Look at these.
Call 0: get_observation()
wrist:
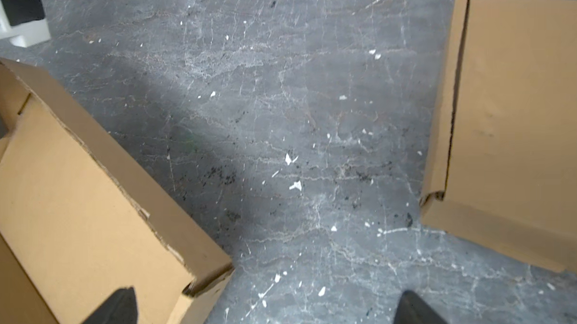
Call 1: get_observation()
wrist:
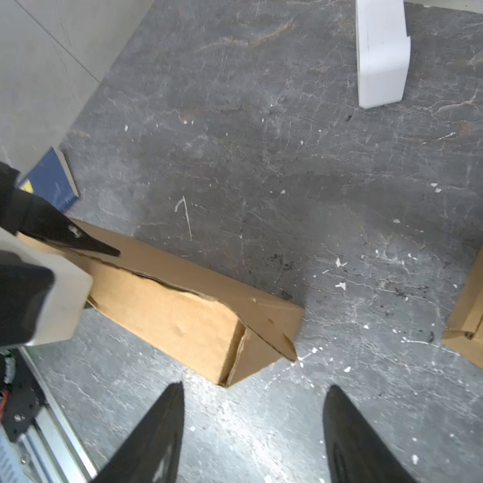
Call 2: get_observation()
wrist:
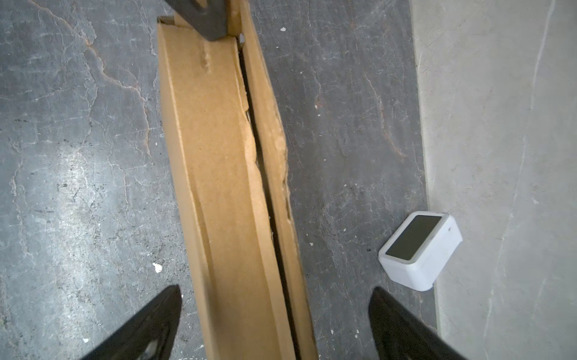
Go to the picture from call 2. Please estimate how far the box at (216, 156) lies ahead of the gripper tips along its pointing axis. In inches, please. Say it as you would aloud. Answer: Two inches
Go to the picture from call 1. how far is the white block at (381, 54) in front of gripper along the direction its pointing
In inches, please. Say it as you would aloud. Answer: Ten inches
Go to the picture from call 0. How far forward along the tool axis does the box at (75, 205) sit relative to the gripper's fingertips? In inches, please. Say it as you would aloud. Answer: Seven inches
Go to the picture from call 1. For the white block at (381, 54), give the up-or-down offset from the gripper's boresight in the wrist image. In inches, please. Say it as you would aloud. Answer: Up by five inches
